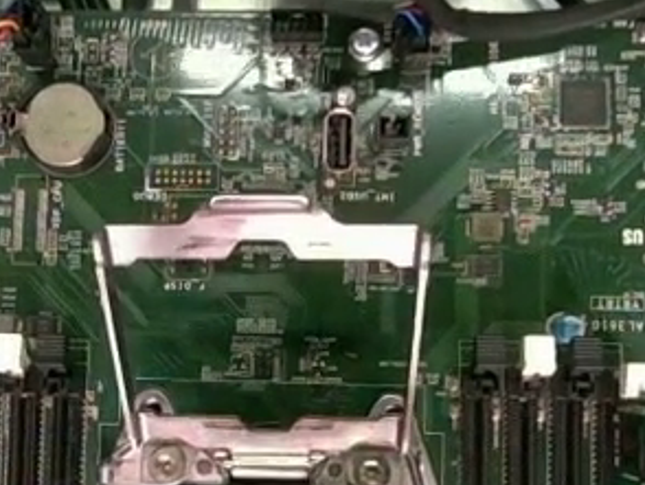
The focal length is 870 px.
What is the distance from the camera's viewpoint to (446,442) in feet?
0.649

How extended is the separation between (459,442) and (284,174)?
74 mm

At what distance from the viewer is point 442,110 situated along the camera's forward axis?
0.689ft

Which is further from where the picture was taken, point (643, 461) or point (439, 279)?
point (439, 279)

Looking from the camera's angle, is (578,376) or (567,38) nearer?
(578,376)

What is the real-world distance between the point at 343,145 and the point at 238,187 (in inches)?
1.12

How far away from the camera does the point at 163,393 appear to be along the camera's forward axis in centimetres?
20.0

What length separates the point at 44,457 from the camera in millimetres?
196

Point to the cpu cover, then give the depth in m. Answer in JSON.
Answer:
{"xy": [273, 227], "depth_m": 0.204}

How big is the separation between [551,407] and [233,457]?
72 millimetres

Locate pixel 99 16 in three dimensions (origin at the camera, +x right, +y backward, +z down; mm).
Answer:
(-55, -214, -55)

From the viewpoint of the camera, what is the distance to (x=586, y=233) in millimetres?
206

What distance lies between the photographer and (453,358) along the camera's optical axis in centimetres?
20.2

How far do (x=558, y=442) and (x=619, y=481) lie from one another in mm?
15

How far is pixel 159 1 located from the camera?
22.9cm

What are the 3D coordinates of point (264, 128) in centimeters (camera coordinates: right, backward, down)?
(-1.4, -20.9, -2.7)

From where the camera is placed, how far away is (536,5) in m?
0.227
